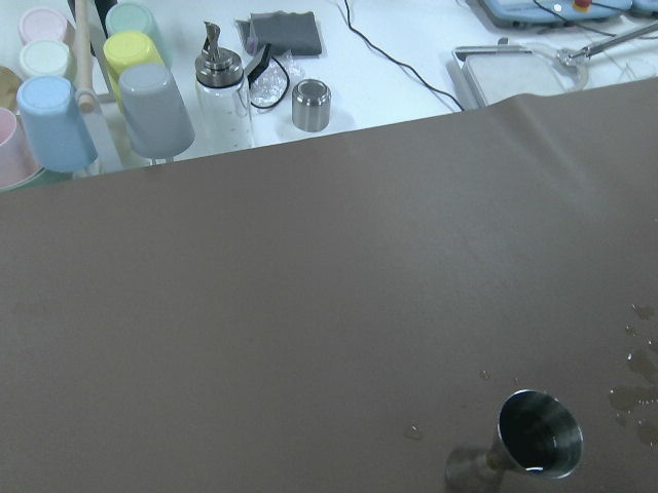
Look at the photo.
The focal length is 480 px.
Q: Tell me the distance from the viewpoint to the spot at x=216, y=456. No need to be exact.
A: 35 cm.
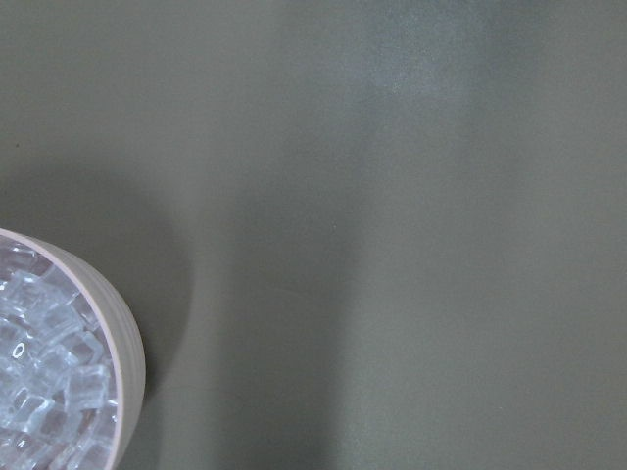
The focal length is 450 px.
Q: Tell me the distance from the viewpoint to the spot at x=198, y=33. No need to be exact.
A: 35 cm.
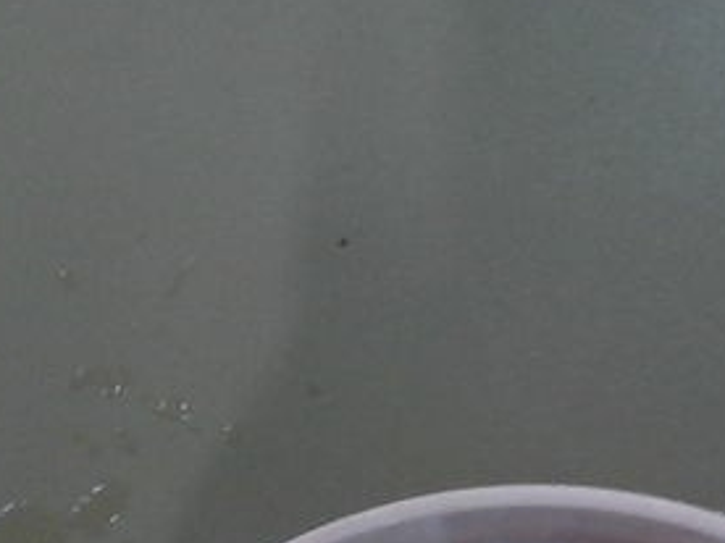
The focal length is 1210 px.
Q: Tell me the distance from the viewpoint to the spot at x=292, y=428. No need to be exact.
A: 31 cm.
